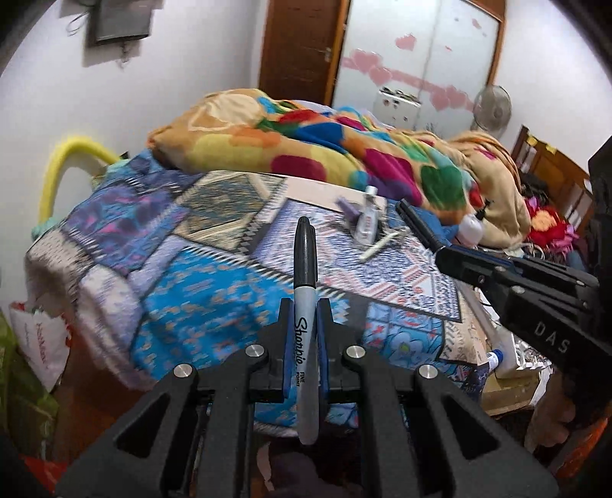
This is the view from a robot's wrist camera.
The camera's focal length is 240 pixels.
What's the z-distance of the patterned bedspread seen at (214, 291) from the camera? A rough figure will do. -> about 281 mm
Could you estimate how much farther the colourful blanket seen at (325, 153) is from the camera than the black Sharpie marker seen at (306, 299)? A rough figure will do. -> about 439 mm
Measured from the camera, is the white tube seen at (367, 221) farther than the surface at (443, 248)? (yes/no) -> yes
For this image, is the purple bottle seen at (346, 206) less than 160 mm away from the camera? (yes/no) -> no
